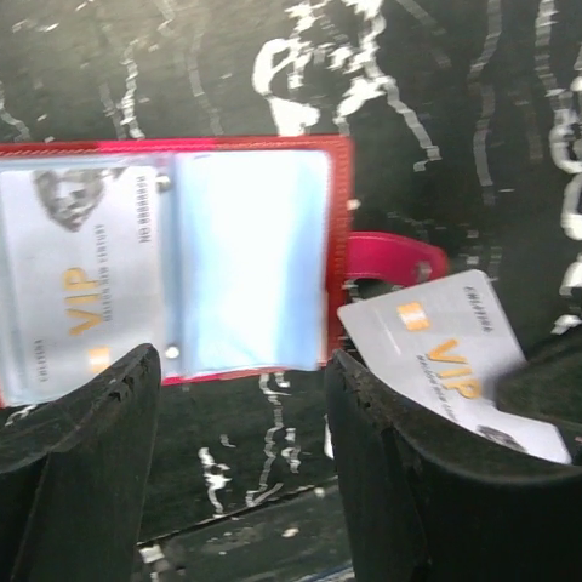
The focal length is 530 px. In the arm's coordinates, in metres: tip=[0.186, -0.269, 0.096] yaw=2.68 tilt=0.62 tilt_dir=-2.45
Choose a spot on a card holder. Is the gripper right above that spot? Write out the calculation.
Card holder: pixel (138, 261)
Going straight down, the gripper lands at: (196, 289)
Offset right in the picture ~ -0.021 m
Offset up in the picture ~ 0.014 m
Picture right, in the arm's axes = (cos(yaw), sin(yaw)) = (cos(2.68), sin(2.68)) = (-0.895, 0.445)
Picture up, in the arm's axes = (-sin(yaw), cos(yaw)) = (-0.445, -0.895)
Move = offset right * picture right + offset up * picture up = -0.021 * (-0.895, 0.445) + 0.014 * (-0.445, -0.895) = (0.013, -0.022) m
Target = tip + move = (0.186, -0.269) + (0.013, -0.022) = (0.199, -0.291) m
Distance to move = sqrt(0.013**2 + (-0.022)**2) = 0.026 m
Lined up (within 0.02 m)? 0.026 >= 0.02, so no
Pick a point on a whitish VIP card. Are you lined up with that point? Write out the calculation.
Whitish VIP card: pixel (70, 285)
Going straight down, the gripper lands at: (196, 289)
Offset right in the picture ~ -0.048 m
Offset up in the picture ~ 0.006 m
Picture right, in the arm's axes = (cos(yaw), sin(yaw)) = (cos(2.68), sin(2.68)) = (-0.895, 0.445)
Picture up, in the arm's axes = (-sin(yaw), cos(yaw)) = (-0.445, -0.895)
Move = offset right * picture right + offset up * picture up = -0.048 * (-0.895, 0.445) + 0.006 * (-0.445, -0.895) = (0.040, -0.027) m
Target = tip + move = (0.186, -0.269) + (0.040, -0.027) = (0.226, -0.296) m
Distance to move = sqrt(0.040**2 + (-0.027)**2) = 0.048 m
Lined up (within 0.02 m)? 0.048 >= 0.02, so no
